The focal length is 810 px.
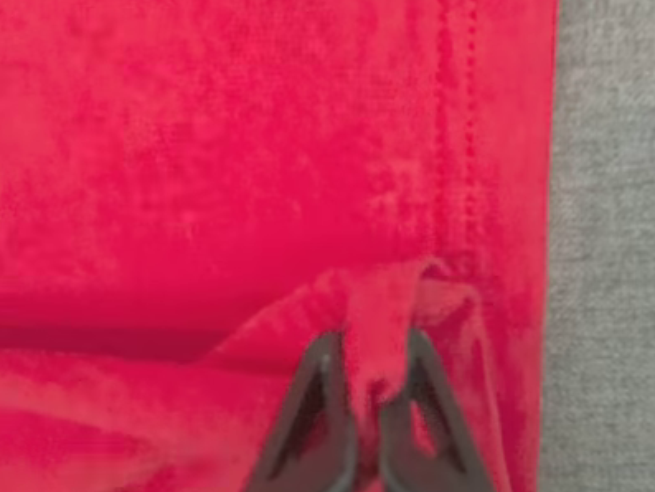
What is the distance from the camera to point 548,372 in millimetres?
141

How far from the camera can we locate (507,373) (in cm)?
14.0

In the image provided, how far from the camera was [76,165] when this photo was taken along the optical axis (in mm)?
149

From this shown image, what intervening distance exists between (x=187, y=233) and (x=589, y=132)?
0.07m

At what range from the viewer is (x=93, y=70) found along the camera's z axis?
0.14 m

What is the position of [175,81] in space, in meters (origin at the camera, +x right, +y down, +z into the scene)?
(-0.026, -0.028, 0.142)

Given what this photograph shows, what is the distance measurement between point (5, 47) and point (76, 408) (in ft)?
0.22

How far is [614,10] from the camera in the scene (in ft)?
0.42

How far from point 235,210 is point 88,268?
3.1 centimetres

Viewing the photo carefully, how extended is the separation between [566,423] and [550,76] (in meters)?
0.06

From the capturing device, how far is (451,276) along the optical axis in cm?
13.6

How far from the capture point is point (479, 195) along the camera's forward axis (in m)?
0.14

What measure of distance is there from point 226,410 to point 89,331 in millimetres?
33

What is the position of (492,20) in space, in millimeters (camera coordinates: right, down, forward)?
(26, -35, 130)

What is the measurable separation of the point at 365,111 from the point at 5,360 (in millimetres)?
81

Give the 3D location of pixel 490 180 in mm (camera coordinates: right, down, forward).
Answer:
(27, -10, 134)

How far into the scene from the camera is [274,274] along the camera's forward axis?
0.14 m

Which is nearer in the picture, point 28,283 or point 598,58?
point 598,58

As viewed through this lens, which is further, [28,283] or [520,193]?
[28,283]

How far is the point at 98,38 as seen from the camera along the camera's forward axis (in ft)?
0.47
